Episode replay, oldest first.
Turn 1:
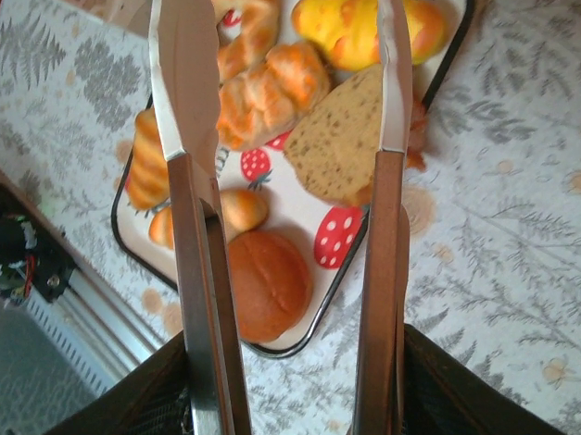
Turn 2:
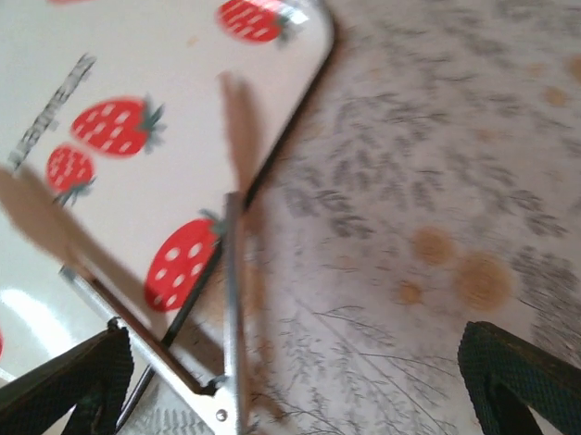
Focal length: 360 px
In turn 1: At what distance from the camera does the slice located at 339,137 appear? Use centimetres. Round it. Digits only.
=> 28
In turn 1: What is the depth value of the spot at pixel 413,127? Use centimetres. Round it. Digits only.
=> 26
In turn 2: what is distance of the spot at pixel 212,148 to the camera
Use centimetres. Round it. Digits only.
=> 26
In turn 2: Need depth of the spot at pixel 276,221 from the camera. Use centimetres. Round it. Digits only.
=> 25
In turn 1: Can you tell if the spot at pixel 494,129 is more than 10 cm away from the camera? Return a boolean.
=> true
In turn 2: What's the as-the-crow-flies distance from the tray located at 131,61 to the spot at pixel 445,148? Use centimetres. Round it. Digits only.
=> 24
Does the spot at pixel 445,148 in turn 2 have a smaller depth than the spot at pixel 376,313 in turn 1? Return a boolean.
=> false
